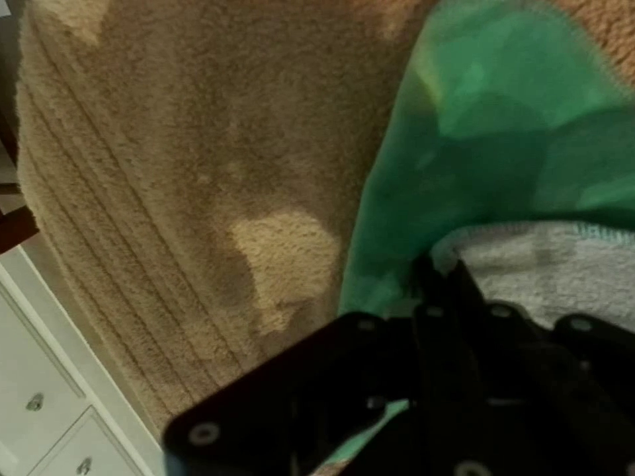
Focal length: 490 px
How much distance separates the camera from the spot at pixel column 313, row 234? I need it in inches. 7 in
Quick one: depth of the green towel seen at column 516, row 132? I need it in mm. 145 mm
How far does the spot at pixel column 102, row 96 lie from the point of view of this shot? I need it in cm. 19 cm
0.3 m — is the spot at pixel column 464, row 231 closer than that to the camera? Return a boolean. true
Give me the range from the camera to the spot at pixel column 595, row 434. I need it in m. 0.07 m
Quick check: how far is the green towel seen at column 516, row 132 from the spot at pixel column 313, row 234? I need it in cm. 8 cm
